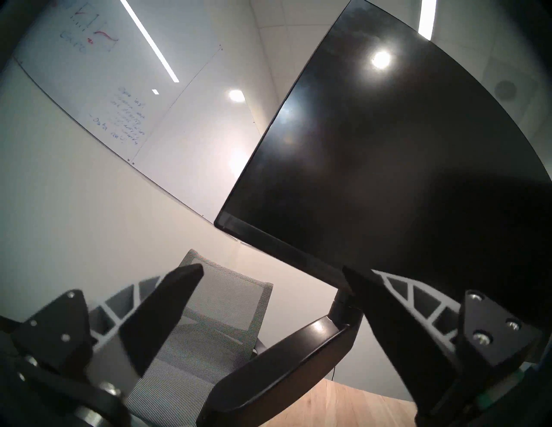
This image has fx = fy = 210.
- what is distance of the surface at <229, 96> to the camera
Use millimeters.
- 1822 mm
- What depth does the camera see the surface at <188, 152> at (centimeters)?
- 159.6 cm
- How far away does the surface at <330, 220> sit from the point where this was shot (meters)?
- 0.176 m
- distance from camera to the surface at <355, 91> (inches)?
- 7.7 in
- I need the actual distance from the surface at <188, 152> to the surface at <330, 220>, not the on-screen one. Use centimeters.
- 165.9 cm
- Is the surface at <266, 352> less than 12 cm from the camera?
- No
